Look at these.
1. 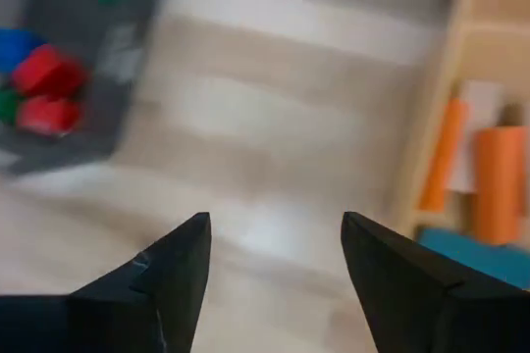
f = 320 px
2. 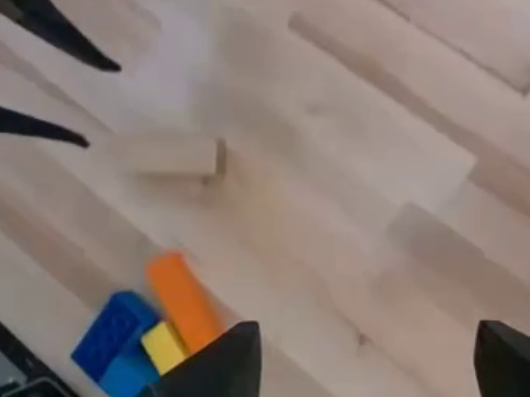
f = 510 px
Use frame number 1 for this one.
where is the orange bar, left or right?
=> right
